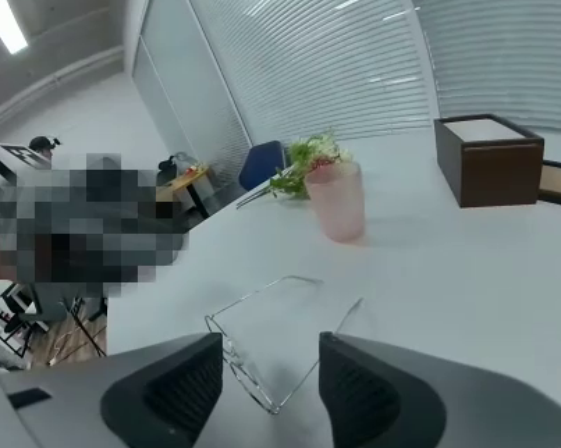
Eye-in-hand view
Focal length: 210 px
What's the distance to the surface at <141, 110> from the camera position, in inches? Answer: The depth is 100.9 inches.
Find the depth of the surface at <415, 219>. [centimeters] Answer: Estimated at 27.9 centimeters.
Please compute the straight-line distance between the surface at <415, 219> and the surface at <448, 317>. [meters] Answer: I'd say 0.165 meters.
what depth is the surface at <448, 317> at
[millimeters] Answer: 148 millimeters from the camera.
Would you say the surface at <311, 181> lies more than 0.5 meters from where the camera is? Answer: Nope.
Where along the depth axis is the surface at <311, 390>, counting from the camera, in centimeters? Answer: 14.4 centimeters.
